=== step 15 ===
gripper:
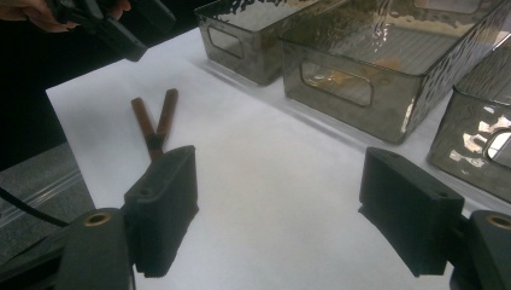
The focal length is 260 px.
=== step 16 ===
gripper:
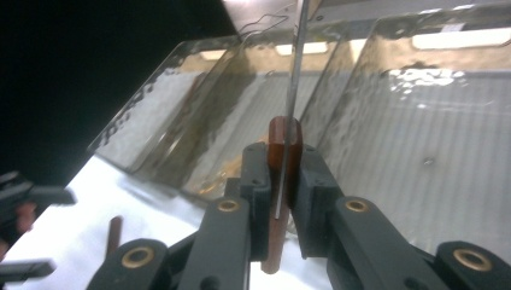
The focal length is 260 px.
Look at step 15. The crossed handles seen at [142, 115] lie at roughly 34 centimeters from the camera.
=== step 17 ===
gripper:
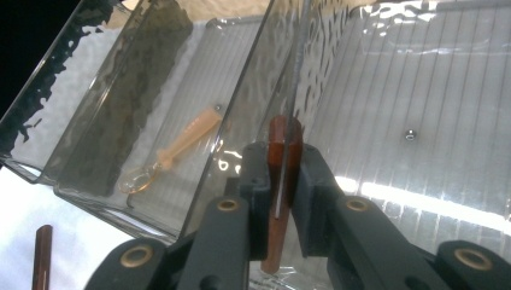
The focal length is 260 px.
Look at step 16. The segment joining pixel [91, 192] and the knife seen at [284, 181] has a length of 49 centimeters.
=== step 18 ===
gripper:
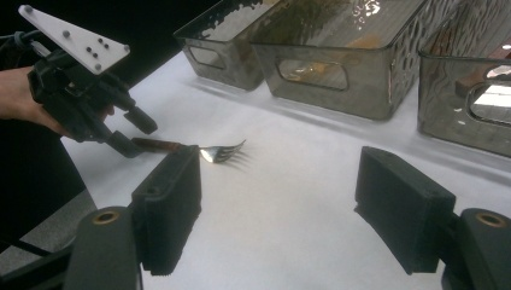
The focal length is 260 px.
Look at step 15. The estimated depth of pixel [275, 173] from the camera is 25 centimeters.
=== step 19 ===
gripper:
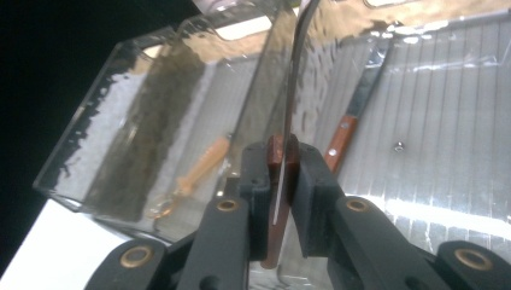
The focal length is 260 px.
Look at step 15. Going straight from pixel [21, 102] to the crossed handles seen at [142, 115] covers 113 centimeters.
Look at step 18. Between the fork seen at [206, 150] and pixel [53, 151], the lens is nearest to the fork seen at [206, 150].
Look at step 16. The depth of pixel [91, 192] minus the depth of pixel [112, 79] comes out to -67 centimeters.
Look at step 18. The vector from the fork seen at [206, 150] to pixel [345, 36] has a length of 25 centimeters.
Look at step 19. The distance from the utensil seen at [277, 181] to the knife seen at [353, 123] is 16 centimeters.
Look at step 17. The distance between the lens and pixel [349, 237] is 6 centimeters.
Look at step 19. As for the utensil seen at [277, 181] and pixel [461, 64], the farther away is pixel [461, 64].
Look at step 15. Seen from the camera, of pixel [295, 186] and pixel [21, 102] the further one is pixel [21, 102].
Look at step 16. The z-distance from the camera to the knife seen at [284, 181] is 9 centimeters.
